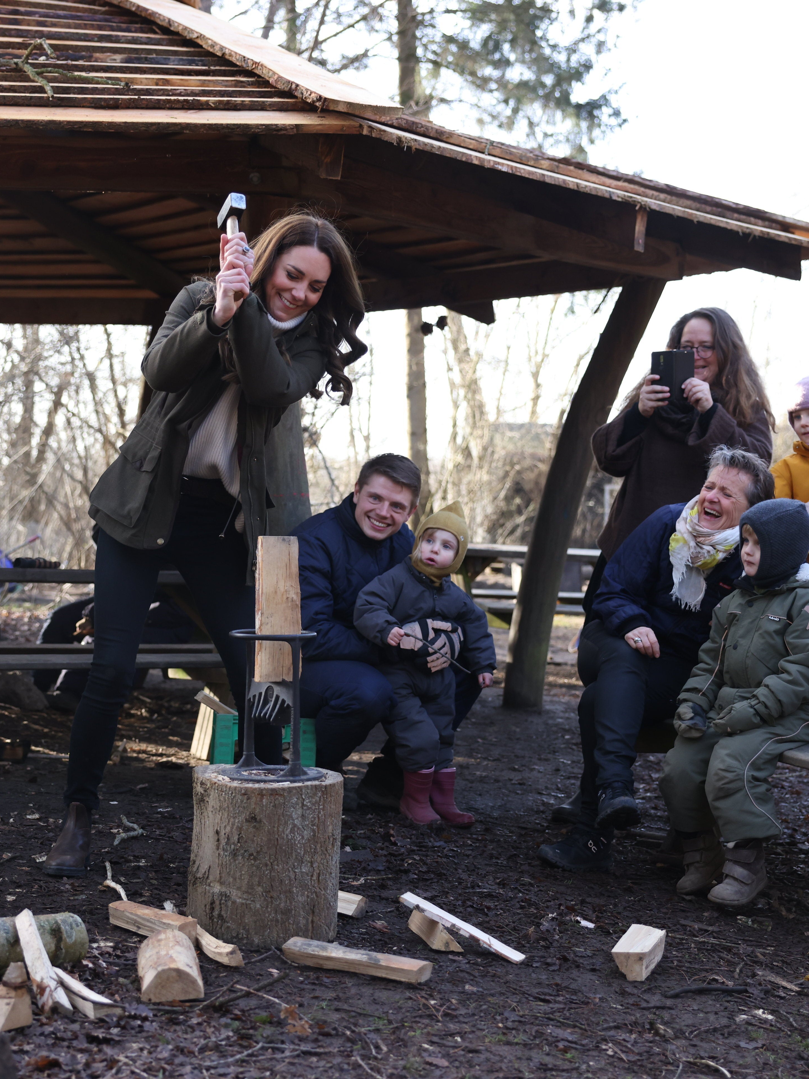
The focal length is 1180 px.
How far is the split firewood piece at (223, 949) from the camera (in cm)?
305.9
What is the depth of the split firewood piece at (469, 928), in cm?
346.3
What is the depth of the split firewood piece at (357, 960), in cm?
307.6
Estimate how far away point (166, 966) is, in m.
2.828
